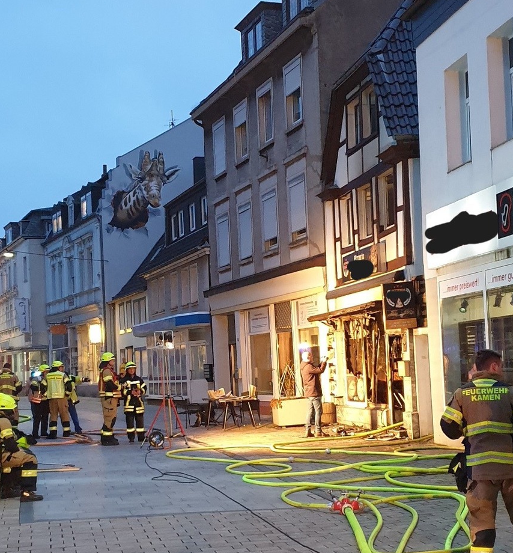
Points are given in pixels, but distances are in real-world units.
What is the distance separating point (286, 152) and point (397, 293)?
9.08 metres

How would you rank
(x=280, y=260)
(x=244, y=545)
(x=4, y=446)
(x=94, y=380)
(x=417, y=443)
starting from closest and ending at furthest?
(x=244, y=545)
(x=4, y=446)
(x=417, y=443)
(x=280, y=260)
(x=94, y=380)

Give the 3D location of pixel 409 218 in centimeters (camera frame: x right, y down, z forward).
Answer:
(305, -115, 1761)

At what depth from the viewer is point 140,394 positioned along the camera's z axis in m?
19.1

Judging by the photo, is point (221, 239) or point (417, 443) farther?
point (221, 239)

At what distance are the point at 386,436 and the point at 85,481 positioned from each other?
7.06 metres

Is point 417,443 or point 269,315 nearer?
point 417,443

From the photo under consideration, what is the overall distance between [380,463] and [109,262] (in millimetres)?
33987

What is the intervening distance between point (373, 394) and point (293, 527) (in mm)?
10679

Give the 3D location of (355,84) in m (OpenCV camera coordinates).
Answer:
(2.26, -4.40, 20.42)

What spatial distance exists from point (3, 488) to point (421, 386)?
8806 mm

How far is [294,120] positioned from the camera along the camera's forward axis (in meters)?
24.6

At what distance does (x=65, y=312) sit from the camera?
52.6m

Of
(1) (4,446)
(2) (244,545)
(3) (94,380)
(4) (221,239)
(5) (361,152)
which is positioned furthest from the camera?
(3) (94,380)

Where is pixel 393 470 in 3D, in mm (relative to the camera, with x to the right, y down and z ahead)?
(1945, 2757, 12491)

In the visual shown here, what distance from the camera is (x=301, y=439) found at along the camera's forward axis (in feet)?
59.5

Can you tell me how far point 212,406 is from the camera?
23.1m

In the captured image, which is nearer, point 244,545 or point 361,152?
point 244,545

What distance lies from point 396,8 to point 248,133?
587 cm

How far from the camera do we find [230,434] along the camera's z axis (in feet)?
67.7

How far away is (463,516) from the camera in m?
8.59

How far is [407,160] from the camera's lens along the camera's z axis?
1757 cm

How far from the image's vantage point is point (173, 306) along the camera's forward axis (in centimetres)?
3622
